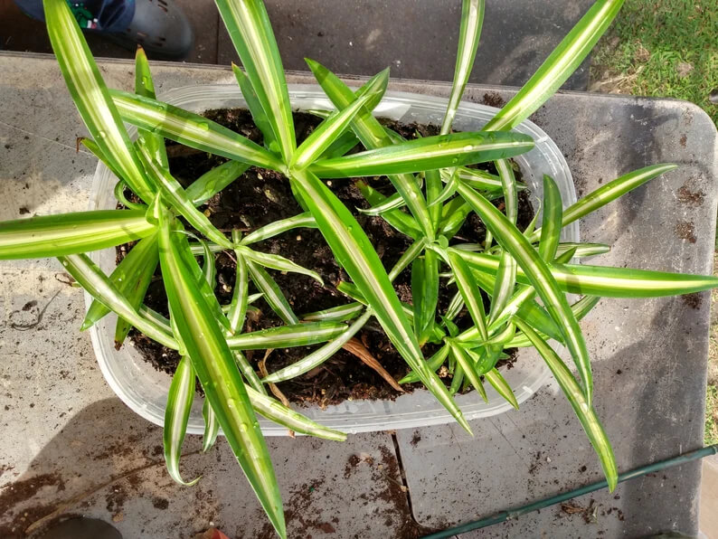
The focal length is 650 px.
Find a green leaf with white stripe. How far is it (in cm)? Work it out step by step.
Pixel: (217, 368)
Opposite edges: (160, 208), (285, 536)
Size in the image = √((285 − 160)² + (536 − 208)²) = 351 px
Real size ≈ 18.0 cm
Distance = focal length × real size ÷ size in the image = 650 × 18.0 ÷ 351 = 33.3 cm
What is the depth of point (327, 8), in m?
0.642
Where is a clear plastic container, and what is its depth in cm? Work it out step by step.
Pixel: (346, 414)
Opposite edges: (97, 353), (574, 197)
Size in the image = √((574 − 97)² + (353 − 197)²) = 502 px
Real size ≈ 38.4 cm
Distance = focal length × real size ÷ size in the image = 650 × 38.4 ÷ 502 = 49.7 cm
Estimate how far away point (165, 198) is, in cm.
37.1
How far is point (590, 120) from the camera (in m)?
0.569
